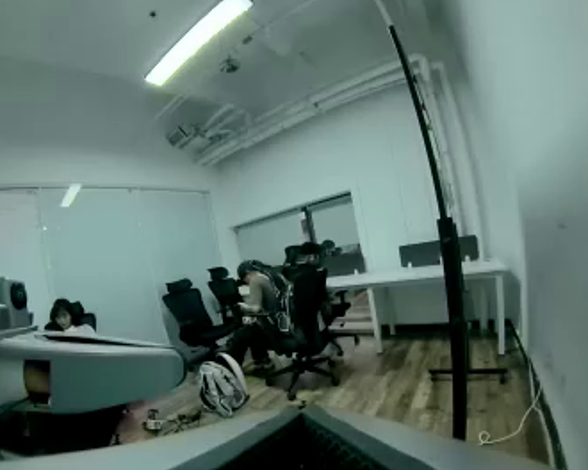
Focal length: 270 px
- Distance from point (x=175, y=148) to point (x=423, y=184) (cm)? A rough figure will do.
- 355 cm
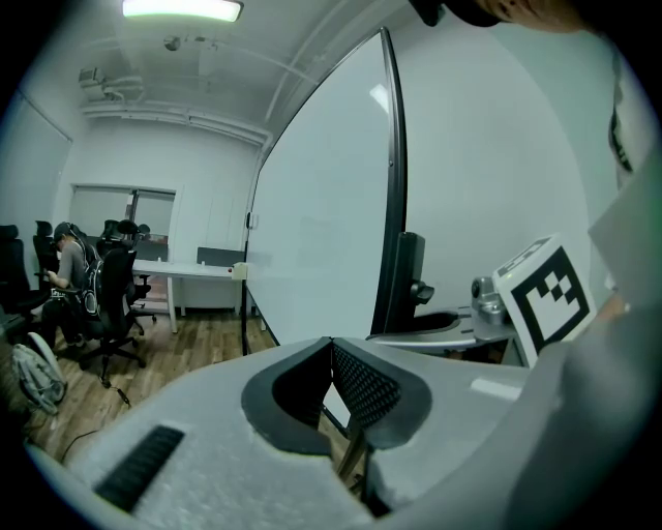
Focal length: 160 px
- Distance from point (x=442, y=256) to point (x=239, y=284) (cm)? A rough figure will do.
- 258 cm
